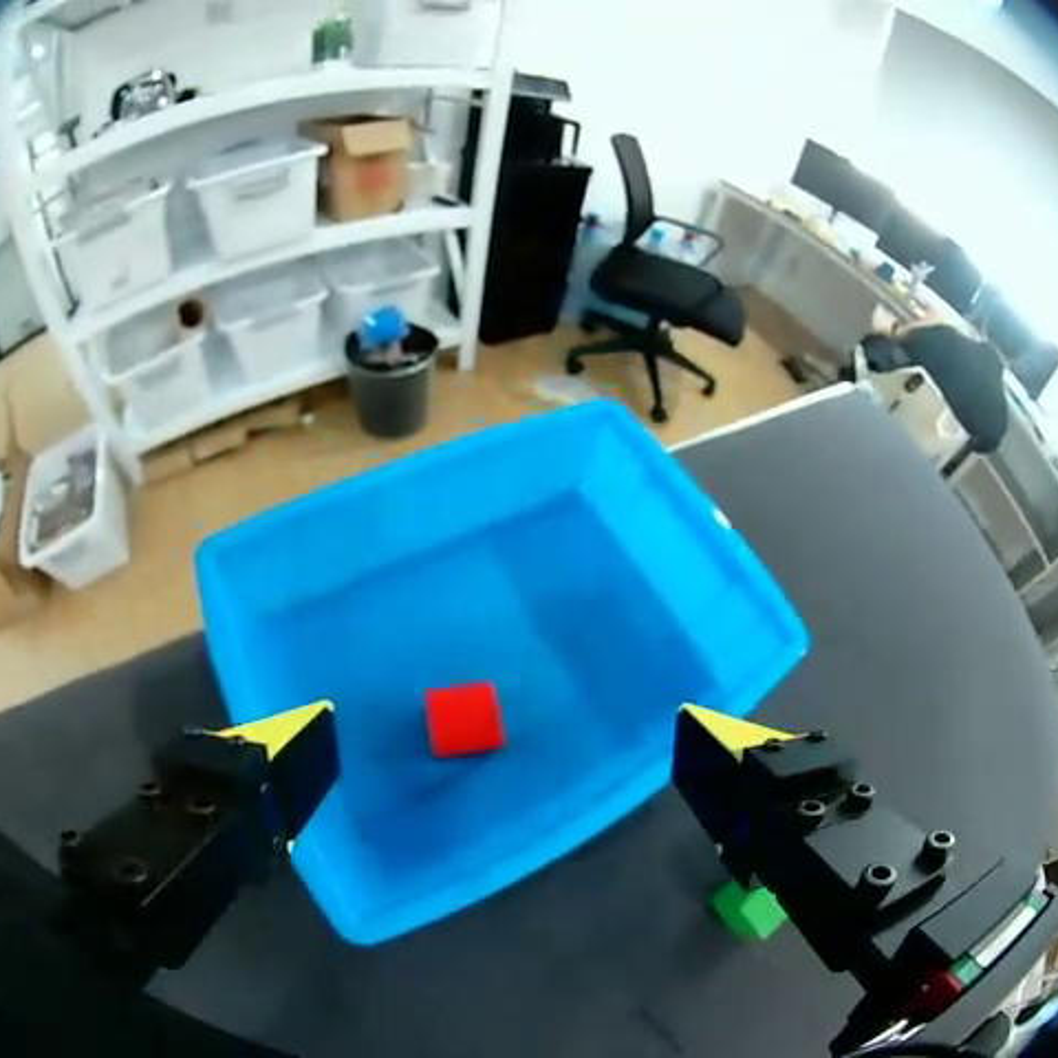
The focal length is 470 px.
width of the red cube at pixel (466, 715)?
=> 3.1cm.
Q: distance between the red cube at pixel (466, 715) and the blue box at pixel (311, 541)?
=> 10.3cm.
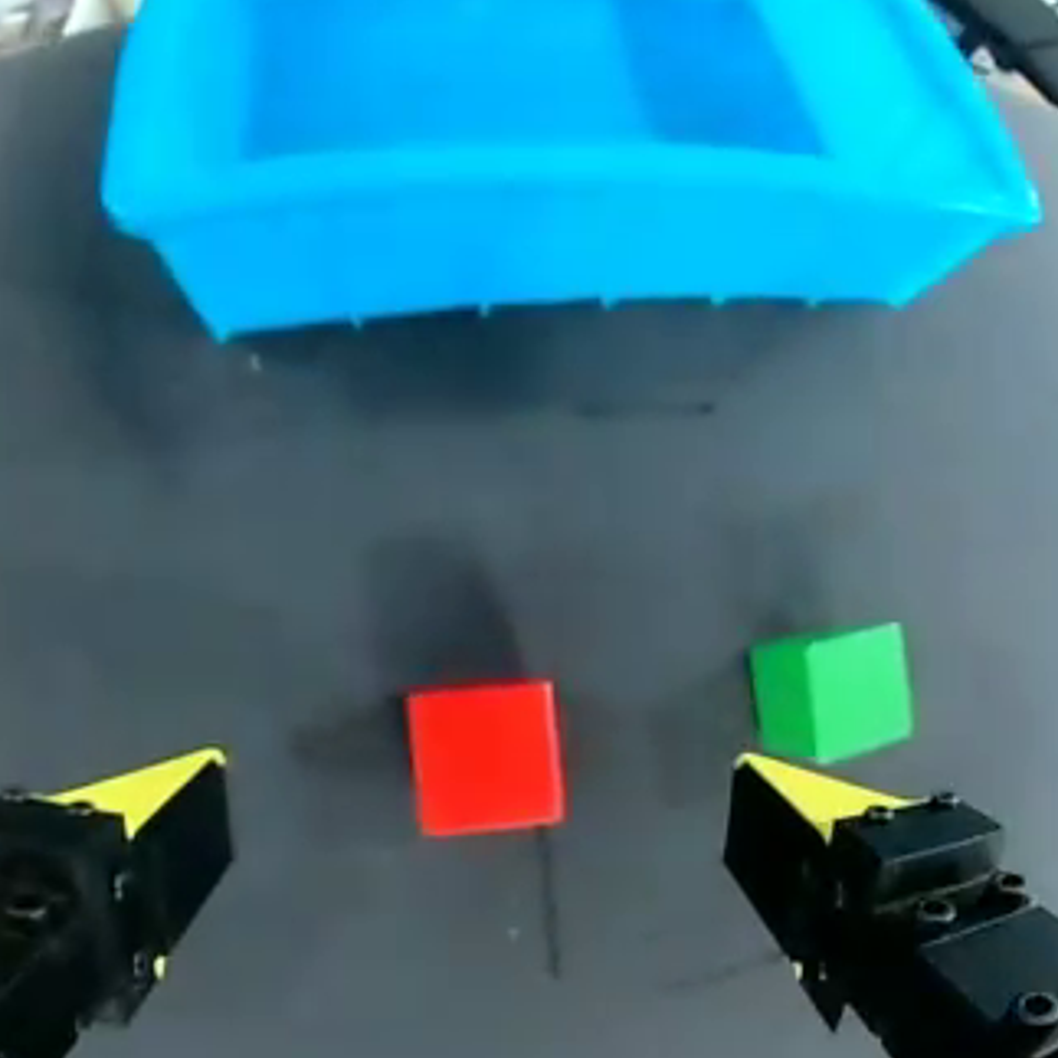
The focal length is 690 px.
Q: distance between the green cube at pixel (836, 692) and the red cube at pixel (483, 758)?
=> 8.3cm.
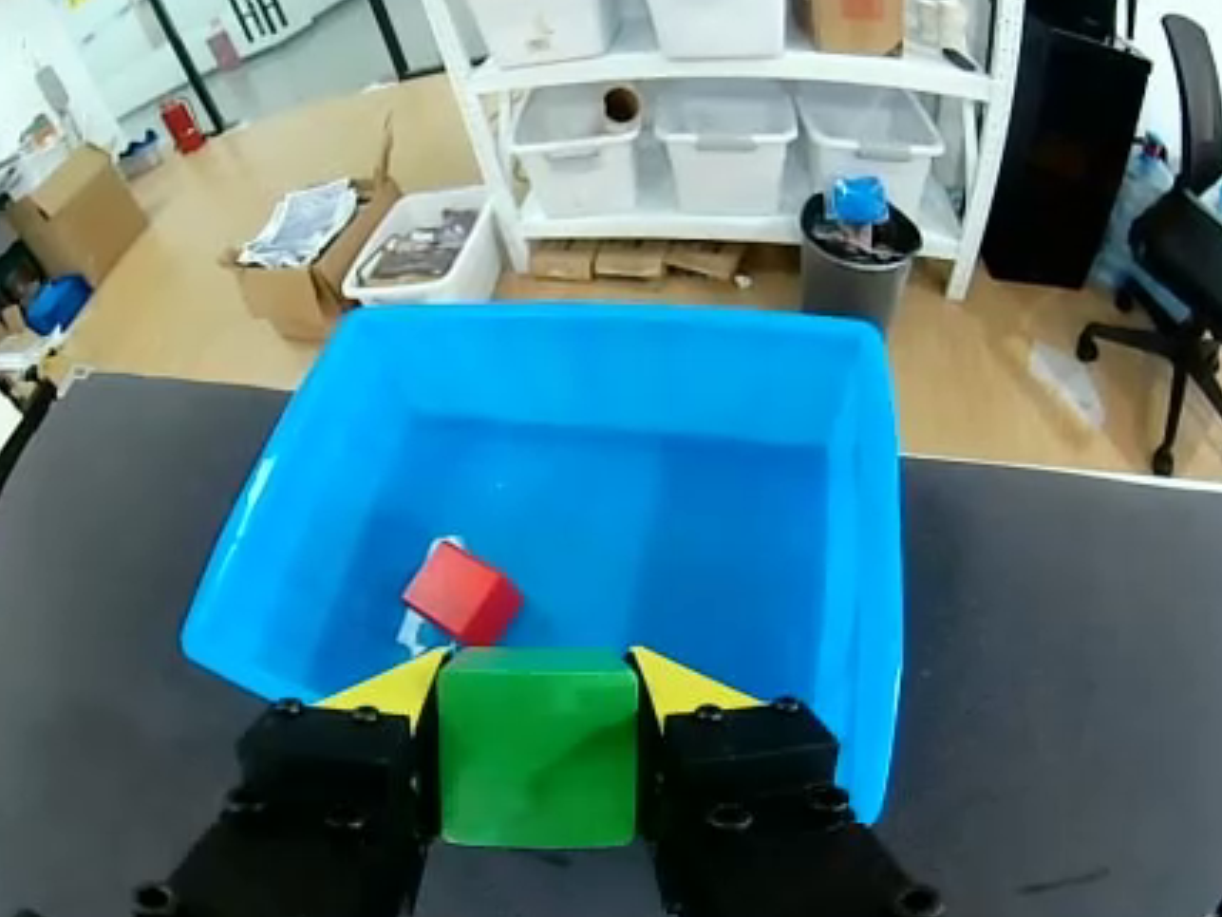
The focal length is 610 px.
Q: distance between the green cube at pixel (536, 747) and the red cube at pixel (460, 596)?
=> 12.3cm.
